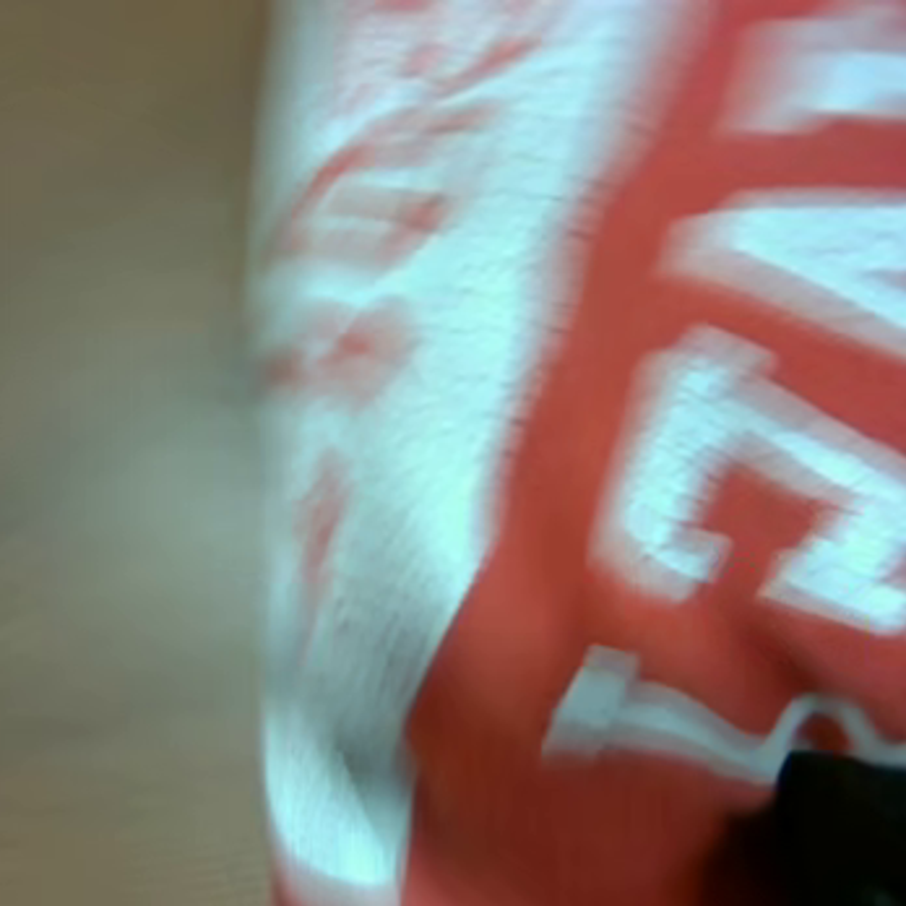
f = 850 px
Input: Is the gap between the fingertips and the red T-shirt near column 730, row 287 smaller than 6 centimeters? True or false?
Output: false
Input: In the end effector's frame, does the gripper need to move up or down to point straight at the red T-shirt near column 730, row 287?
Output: up
